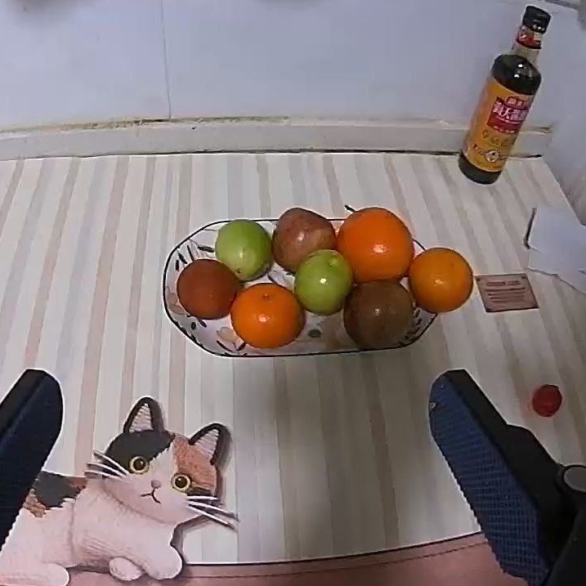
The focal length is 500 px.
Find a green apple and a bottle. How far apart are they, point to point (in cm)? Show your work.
Green apple: at (241, 240), depth ≈ 46.7 cm
Bottle: at (514, 74), depth ≈ 49.0 cm
Gap in the image plane ≈ 36.2 cm
Depth gap = 49.0 - 46.7 = 2.3 cm
Distance = √(gap in the image plane² + depth gap²) = √(36.2² + 2.3²) = 36.3 cm
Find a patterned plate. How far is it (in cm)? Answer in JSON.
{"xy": [323, 333], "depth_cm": 46.2}
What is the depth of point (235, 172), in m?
0.606
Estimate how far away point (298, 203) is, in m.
0.576
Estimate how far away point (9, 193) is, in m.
0.578
